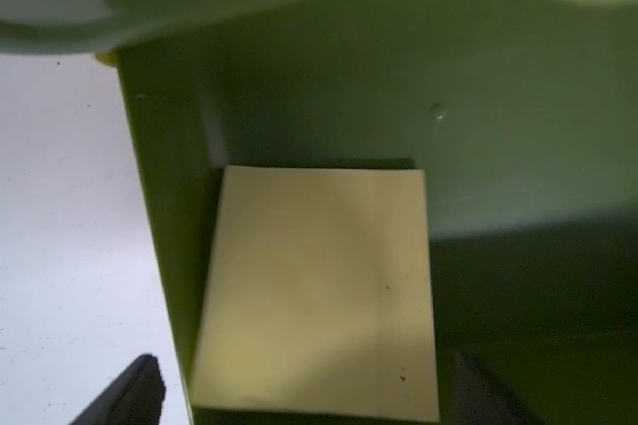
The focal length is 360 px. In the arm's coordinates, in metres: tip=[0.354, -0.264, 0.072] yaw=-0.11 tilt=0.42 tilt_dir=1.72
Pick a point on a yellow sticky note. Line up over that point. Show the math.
Yellow sticky note: pixel (323, 220)
Spot straight below the gripper: (325, 326)
Gap right in the picture ~ -0.002 m
Gap up in the picture ~ 0.031 m
Picture right, in the arm's axes = (cos(yaw), sin(yaw)) = (cos(-0.11), sin(-0.11)) = (0.994, -0.110)
Picture up, in the arm's axes = (-sin(yaw), cos(yaw)) = (0.110, 0.994)
Move = gap right * picture right + gap up * picture up = -0.002 * (0.994, -0.110) + 0.031 * (0.110, 0.994) = (0.001, 0.031) m
Goal = tip + move = (0.354, -0.264) + (0.001, 0.031) = (0.355, -0.233) m
Length of the move = sqrt(0.001**2 + 0.031**2) = 0.031 m
Lined up before the move (within 0.02 m)? 0.031 >= 0.02, so no
